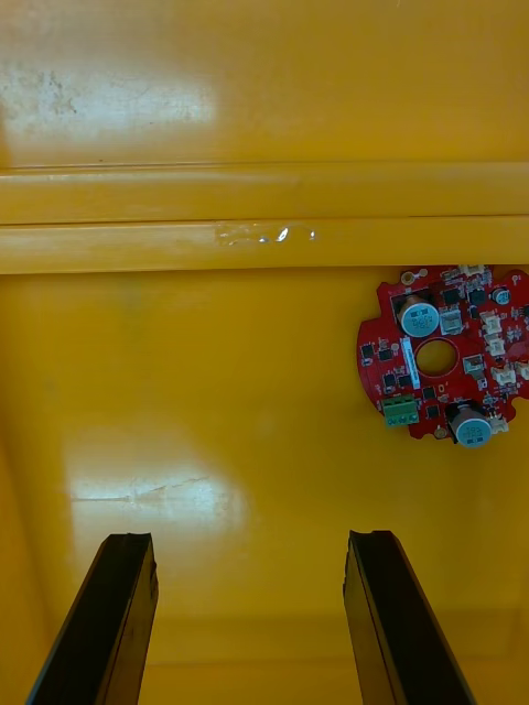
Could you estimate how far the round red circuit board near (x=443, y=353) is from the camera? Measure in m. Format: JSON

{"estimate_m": 0.209}

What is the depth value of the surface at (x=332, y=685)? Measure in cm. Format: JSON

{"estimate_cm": 27.0}

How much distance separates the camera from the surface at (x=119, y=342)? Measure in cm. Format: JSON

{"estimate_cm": 21.1}

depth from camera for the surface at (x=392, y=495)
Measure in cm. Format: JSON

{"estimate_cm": 24.2}

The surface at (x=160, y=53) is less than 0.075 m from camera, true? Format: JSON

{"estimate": false}

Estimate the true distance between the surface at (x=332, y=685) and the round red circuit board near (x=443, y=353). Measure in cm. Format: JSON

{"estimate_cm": 22.5}

